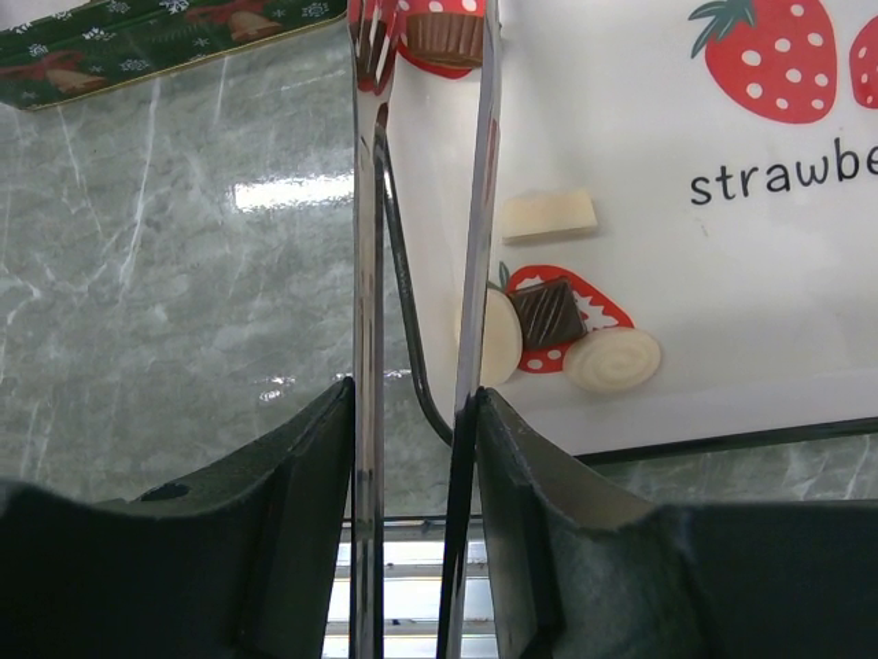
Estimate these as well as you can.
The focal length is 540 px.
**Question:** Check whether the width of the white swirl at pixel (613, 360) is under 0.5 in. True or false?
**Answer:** false

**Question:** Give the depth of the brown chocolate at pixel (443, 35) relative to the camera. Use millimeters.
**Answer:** Depth: 202 mm.

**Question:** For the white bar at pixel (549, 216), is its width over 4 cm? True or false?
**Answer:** false

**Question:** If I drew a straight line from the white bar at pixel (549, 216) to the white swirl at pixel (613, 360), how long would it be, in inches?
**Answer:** That's roughly 2.6 in.

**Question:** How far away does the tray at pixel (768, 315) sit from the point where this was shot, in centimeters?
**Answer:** 21.9 cm from the camera.

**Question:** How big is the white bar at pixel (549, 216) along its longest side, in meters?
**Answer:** That's around 0.035 m.

